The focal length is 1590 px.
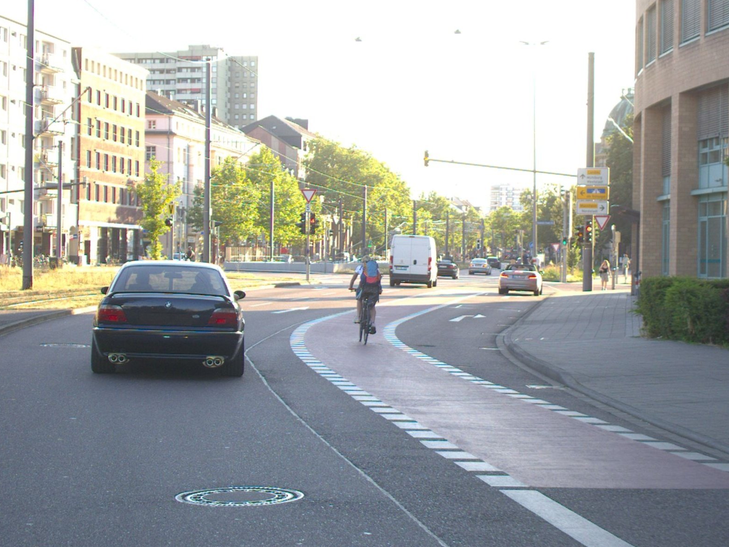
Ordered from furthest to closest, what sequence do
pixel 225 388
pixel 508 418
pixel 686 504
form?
pixel 225 388 → pixel 508 418 → pixel 686 504

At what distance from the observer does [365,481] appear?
10262 mm

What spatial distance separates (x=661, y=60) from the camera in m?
57.1

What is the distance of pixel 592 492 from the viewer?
10235mm

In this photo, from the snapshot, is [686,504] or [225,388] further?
[225,388]

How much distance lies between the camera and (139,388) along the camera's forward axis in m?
16.9

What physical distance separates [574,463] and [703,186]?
4131 cm

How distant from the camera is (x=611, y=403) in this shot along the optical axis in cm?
1708

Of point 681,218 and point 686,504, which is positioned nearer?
point 686,504

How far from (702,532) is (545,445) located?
377 centimetres

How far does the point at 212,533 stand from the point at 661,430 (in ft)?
22.3

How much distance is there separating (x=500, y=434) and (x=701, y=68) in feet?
128

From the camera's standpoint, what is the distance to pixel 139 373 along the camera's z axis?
62.3 ft

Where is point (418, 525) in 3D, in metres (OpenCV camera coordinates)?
(0.29, 1.36, 8.63)

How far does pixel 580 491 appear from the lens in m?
10.0

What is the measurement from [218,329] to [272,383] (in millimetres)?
863

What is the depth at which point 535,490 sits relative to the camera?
10.1 m

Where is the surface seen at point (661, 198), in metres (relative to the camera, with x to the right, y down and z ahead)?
(10.64, -2.68, 57.00)

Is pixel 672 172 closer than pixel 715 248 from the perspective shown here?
No

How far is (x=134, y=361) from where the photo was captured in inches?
716

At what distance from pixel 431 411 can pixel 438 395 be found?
2.01m

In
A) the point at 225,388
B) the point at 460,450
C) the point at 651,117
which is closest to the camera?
the point at 460,450

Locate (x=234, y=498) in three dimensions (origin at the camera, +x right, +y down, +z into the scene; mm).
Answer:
(-779, 1337, 9543)
